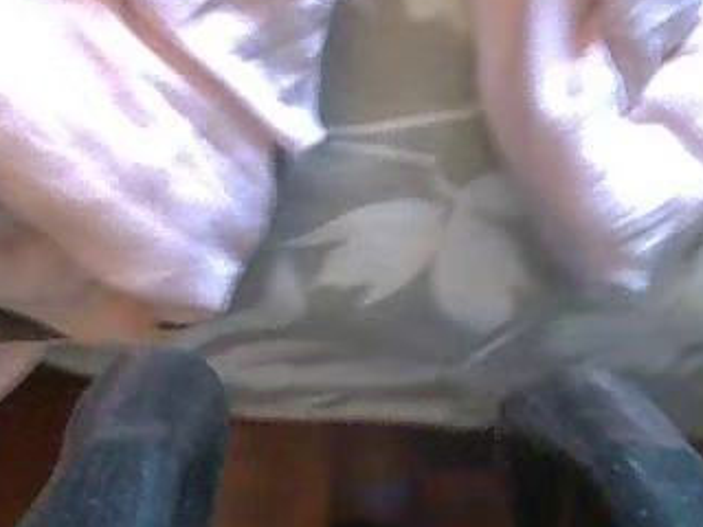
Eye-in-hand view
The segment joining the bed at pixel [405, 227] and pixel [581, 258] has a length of 6 cm.
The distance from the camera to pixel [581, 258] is 25 cm.
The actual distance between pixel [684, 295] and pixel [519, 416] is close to 24 cm.
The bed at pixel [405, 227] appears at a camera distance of 28 cm.
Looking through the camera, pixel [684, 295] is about 31 cm away.
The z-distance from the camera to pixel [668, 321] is 32 cm.
